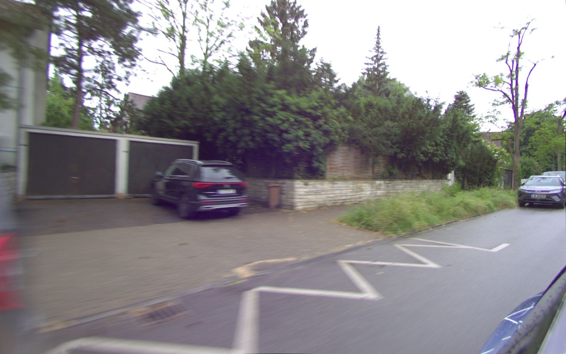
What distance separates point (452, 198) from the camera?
12.2m

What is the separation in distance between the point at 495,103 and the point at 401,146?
14.3 meters

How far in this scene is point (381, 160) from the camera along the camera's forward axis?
50.7 ft

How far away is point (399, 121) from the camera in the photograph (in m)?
15.8

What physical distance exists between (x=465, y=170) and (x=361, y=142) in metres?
16.2

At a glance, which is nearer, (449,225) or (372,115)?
(449,225)

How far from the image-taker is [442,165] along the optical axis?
2034 cm

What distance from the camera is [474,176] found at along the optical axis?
80.9 ft

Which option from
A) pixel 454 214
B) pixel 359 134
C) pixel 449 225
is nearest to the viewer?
pixel 449 225

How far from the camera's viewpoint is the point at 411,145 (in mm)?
15510

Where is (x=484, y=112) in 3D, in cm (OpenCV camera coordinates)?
(1555, -443, 2219)

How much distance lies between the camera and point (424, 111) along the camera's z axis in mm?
15362

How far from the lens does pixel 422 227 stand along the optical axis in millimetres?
8372

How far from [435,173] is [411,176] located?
3.52 metres

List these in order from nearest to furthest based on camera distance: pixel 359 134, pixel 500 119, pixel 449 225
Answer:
pixel 449 225
pixel 359 134
pixel 500 119

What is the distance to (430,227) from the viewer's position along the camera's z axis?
8.55 meters

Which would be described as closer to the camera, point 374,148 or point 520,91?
point 374,148

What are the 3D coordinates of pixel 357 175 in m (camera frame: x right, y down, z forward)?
(3.76, 0.07, 14.09)

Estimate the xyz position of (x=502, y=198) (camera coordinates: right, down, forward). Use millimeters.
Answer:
(10962, 1200, 14374)

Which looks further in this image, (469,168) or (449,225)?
(469,168)

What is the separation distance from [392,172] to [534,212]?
6108 millimetres

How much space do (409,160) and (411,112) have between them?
13.7 feet

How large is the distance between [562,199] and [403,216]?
1188cm
